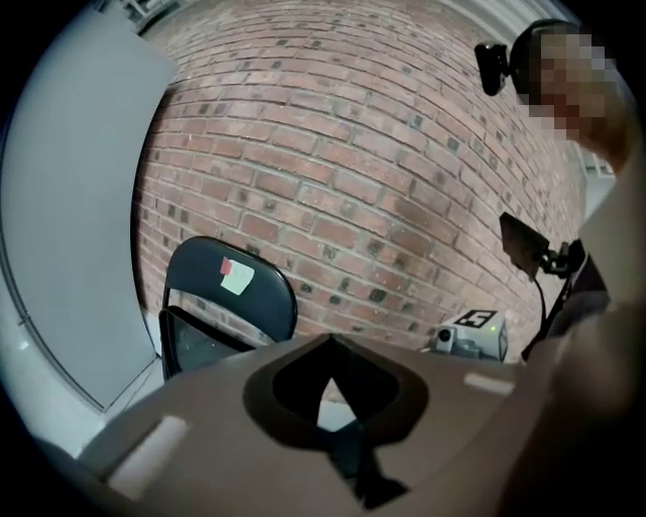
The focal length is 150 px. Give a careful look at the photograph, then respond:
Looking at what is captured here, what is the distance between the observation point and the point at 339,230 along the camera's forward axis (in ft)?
1.194

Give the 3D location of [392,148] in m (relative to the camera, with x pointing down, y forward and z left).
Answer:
(-0.262, 0.302, -0.157)

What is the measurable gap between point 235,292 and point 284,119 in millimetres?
464

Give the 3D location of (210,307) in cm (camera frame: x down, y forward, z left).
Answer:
(17.7, 45.6, 41.6)

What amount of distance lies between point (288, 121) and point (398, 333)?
2.243 ft

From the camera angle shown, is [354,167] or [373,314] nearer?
[354,167]

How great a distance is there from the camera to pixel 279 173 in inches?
13.15

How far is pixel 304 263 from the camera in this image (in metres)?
0.392

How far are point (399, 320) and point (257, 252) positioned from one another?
1.510 ft

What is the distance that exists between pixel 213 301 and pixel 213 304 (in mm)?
99

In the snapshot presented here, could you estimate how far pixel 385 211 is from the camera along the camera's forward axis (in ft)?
1.131

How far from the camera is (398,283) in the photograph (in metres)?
0.392

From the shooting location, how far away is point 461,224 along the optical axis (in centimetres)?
33.6

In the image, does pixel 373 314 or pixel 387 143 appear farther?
pixel 373 314

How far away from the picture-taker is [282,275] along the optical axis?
1.254ft

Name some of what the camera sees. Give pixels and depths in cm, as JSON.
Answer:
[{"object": "chair", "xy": [227, 302], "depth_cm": 37.3}]

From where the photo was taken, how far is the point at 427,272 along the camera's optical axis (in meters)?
0.379
